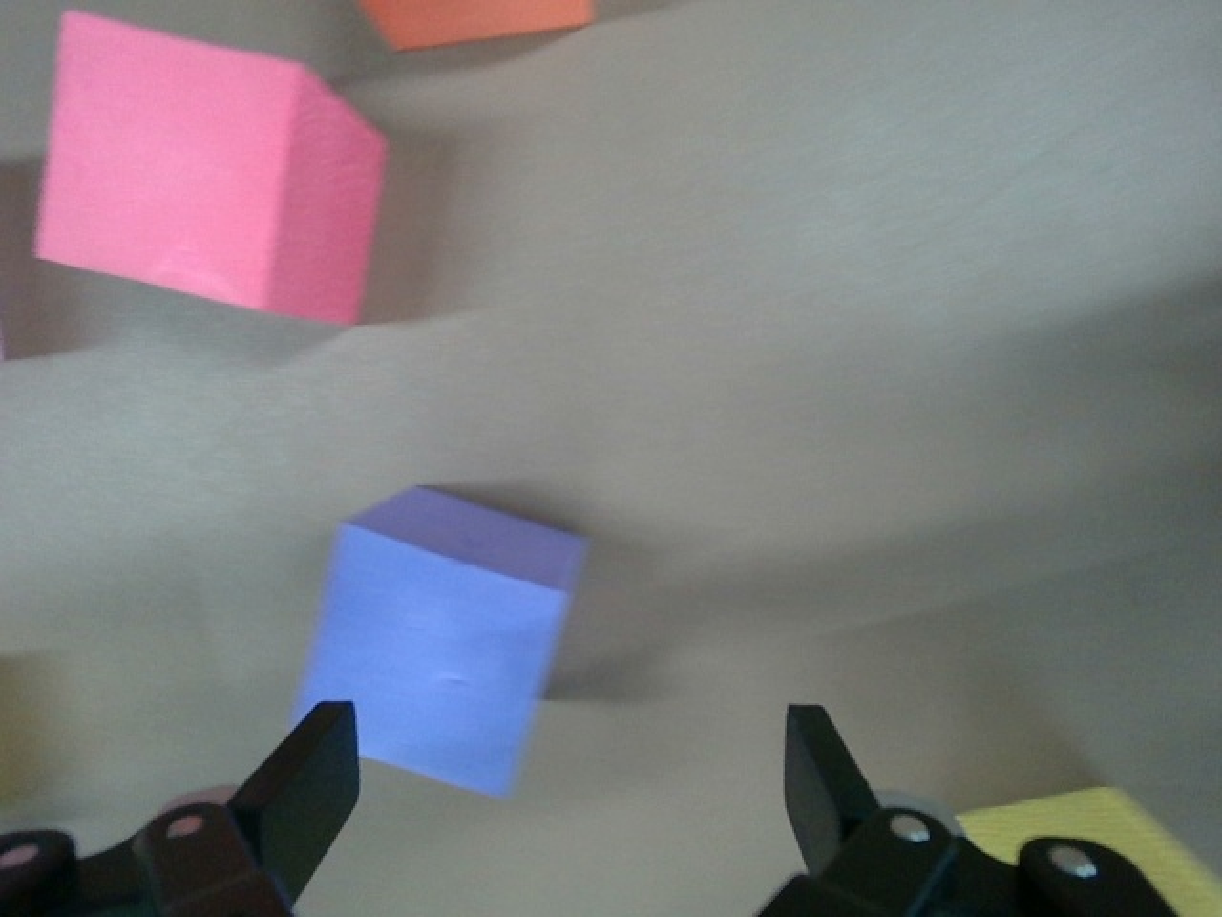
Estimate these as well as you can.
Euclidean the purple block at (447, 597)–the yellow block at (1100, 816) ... 21.7 cm
